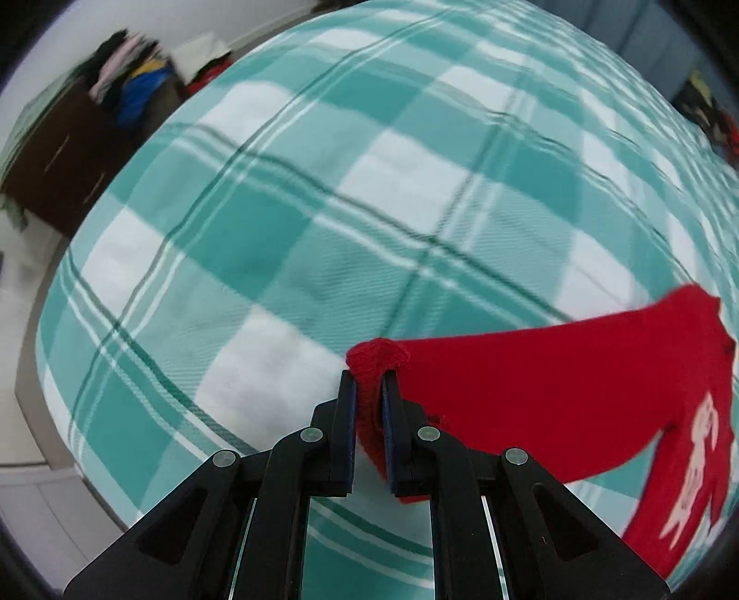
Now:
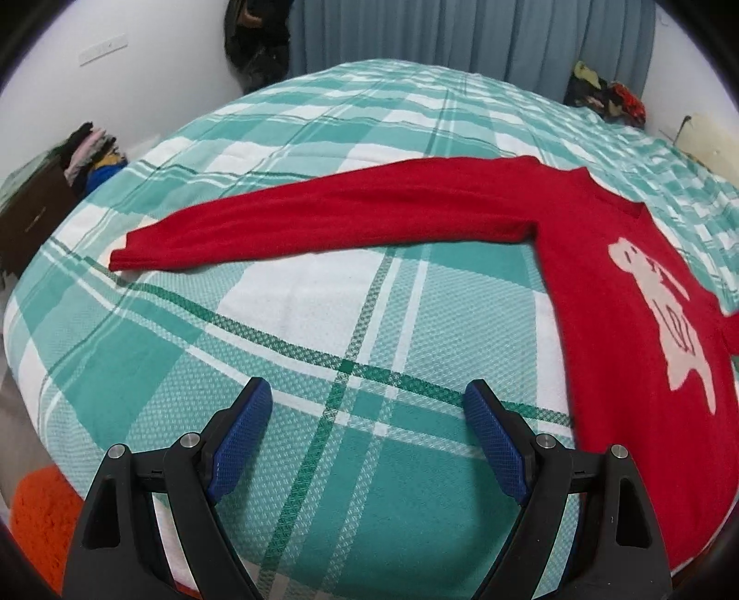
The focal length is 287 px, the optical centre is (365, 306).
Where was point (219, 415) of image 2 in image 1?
on the gripper
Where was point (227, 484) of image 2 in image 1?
on the gripper
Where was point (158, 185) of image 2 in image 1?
[262, 211]
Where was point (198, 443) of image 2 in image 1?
on the gripper
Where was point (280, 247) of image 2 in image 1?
hidden
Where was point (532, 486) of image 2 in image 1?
on the gripper
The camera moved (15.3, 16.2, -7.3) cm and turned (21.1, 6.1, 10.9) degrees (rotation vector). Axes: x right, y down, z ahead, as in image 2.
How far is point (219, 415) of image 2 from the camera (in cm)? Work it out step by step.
Same point in image 1: it moves with the camera, so can't triangulate
Estimated depth ≈ 8.2 cm
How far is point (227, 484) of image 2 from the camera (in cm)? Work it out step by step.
Same point in image 1: it moves with the camera, so can't triangulate
Estimated depth ≈ 6.3 cm
